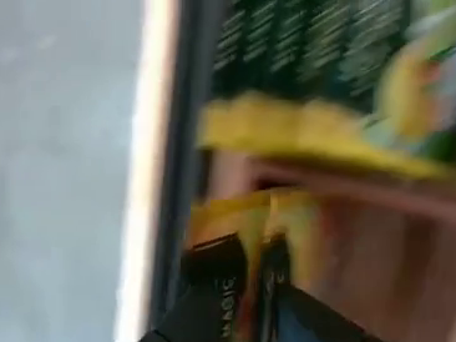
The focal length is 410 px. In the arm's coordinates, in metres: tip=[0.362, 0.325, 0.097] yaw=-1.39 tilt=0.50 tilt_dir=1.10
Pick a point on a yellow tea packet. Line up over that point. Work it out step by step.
Yellow tea packet: pixel (247, 244)
Spot straight below the gripper: (251, 299)
Gap right in the image ≈ 0.000 m
Gap up in the image ≈ 0.015 m
Image right, in the arm's axes = (cos(yaw), sin(yaw)) = (cos(-1.39), sin(-1.39)) = (0.180, -0.984)
Image up, in the arm's axes = (-sin(yaw), cos(yaw)) = (0.984, 0.180)
Move = gap right · image right + gap up · image up = 0.000 · (0.180, -0.984) + 0.015 · (0.984, 0.180) = (0.015, 0.003) m
New position = tip + move = (0.362, 0.325) + (0.015, 0.003) = (0.377, 0.328) m
Length of the move = √(0.015² + 0.003²) = 0.015 m
Lined up to begin with (within 0.02 m)? 0.015 < 0.02, so yes
